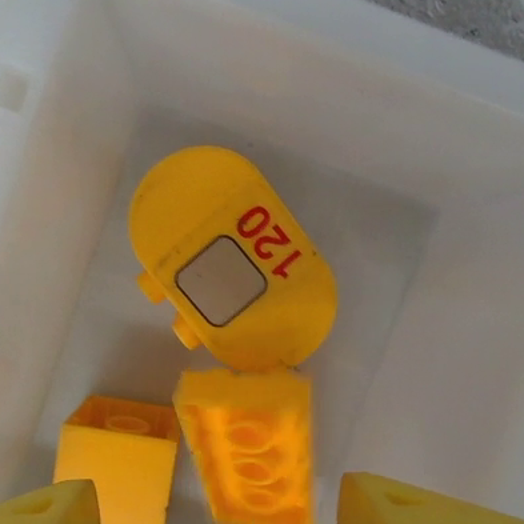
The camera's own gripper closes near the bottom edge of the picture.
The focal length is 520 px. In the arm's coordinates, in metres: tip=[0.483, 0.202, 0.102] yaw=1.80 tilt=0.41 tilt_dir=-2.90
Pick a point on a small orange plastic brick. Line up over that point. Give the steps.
Small orange plastic brick: pixel (246, 422)
Spot straight below the gripper: (219, 443)
Error right in the picture: about 0.006 m
Error up in the picture: about 0.006 m
Picture right, in the arm's axes = (cos(yaw), sin(yaw)) = (cos(1.80), sin(1.80)) = (-0.227, 0.974)
Picture up, in the arm's axes = (-sin(yaw), cos(yaw)) = (-0.974, -0.227)
Move = error right * picture right + error up * picture up = 0.006 * (-0.227, 0.974) + 0.006 * (-0.974, -0.227) = (-0.007, 0.004) m
Goal = tip + move = (0.483, 0.202) + (-0.007, 0.004) = (0.476, 0.206) m
Distance to move = sqrt((-0.007)^2 + 0.004^2) = 0.008 m
Already lined up (within 0.02 m)? 0.008 < 0.02, so yes
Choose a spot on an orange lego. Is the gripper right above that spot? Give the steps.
Orange lego: pixel (119, 444)
Spot straight below the gripper: (219, 443)
Error right in the picture: about -0.026 m
Error up in the picture: about -0.002 m
Picture right, in the arm's axes = (cos(yaw), sin(yaw)) = (cos(1.80), sin(1.80)) = (-0.227, 0.974)
Picture up, in the arm's axes = (-sin(yaw), cos(yaw)) = (-0.974, -0.227)
Move = error right * picture right + error up * picture up = -0.026 * (-0.227, 0.974) + (-0.002) * (-0.974, -0.227) = (0.008, -0.025) m
Goal = tip + move = (0.483, 0.202) + (0.008, -0.025) = (0.491, 0.177) m
Distance to move = sqrt(0.008^2 + (-0.025)^2) = 0.026 m
Lined up (within 0.02 m)? 0.026 >= 0.02, so no
